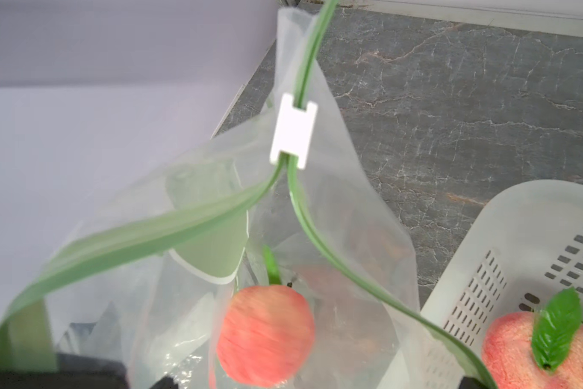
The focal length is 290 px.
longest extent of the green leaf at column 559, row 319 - 5 cm
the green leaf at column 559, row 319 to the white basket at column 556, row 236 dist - 5 cm
